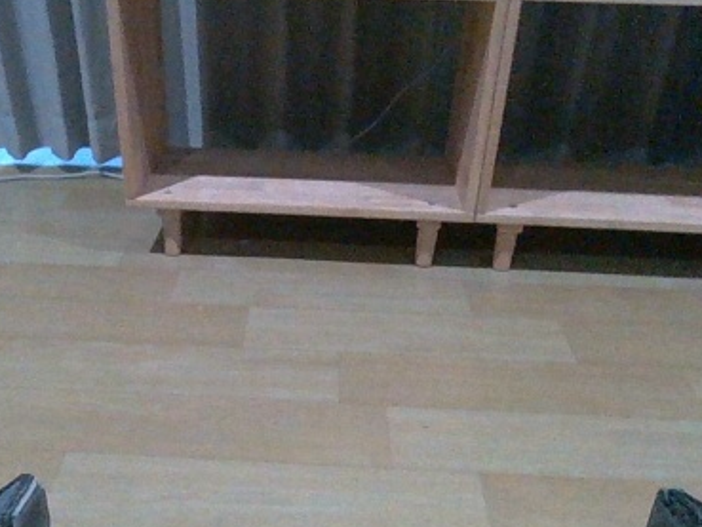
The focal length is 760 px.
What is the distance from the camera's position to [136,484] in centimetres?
81.5

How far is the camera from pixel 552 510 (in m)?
0.834

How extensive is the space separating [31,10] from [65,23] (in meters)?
0.074

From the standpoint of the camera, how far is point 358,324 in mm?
1180

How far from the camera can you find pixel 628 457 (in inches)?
36.45

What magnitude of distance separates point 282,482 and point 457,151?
888 mm

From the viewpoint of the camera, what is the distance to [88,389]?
3.175 ft

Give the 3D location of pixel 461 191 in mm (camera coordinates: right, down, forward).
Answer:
(200, -129, 1456)

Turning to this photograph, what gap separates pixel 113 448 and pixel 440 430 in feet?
1.318

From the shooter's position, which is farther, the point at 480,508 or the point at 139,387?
the point at 139,387

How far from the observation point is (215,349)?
3.560ft

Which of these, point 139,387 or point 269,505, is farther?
point 139,387

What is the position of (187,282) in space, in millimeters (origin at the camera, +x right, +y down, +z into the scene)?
(-278, 33, 1274)

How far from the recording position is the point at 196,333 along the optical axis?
111.6 cm

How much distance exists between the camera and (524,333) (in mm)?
1181

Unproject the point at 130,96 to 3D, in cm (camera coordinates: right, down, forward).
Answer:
(-37.0, -27.7, 127.4)

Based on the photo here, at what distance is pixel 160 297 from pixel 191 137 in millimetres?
592

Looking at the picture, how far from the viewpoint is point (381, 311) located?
4.017 ft

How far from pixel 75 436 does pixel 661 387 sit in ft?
2.570

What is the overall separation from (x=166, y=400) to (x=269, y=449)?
16.5 centimetres
